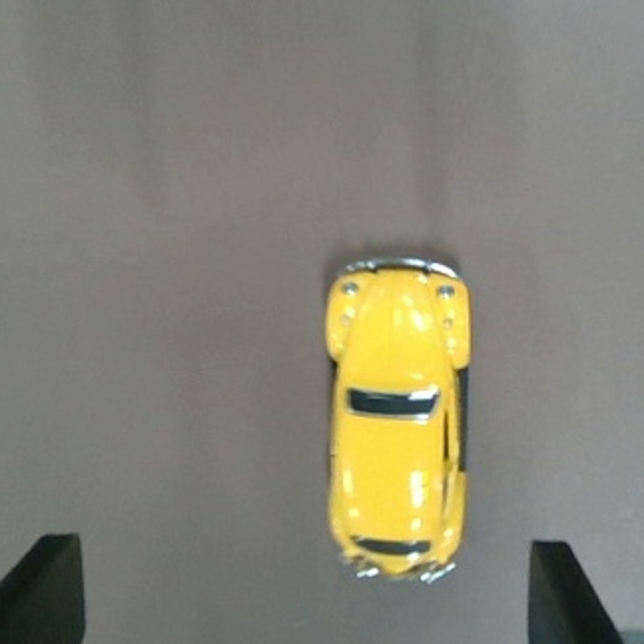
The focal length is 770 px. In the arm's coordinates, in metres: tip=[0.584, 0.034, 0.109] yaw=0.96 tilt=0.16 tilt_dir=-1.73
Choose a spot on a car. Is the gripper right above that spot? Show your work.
Car: pixel (399, 417)
Where the gripper would land: (361, 423)
Offset right in the picture ≈ 0.011 m
Offset up in the picture ≈ 0.003 m
Picture right, in the arm's axes = (cos(yaw), sin(yaw)) = (cos(0.96), sin(0.96)) = (0.574, 0.819)
Picture up, in the arm's axes = (-sin(yaw), cos(yaw)) = (-0.819, 0.574)
Move = offset right · picture right + offset up · picture up = 0.011 · (0.574, 0.819) + 0.003 · (-0.819, 0.574) = (0.004, 0.011) m
Target = tip + move = (0.584, 0.034) + (0.004, 0.011) = (0.588, 0.045) m
Length of the move = √(0.004² + 0.011²) = 0.012 m
Lined up (within 0.02 m)? 0.012 < 0.02, so yes
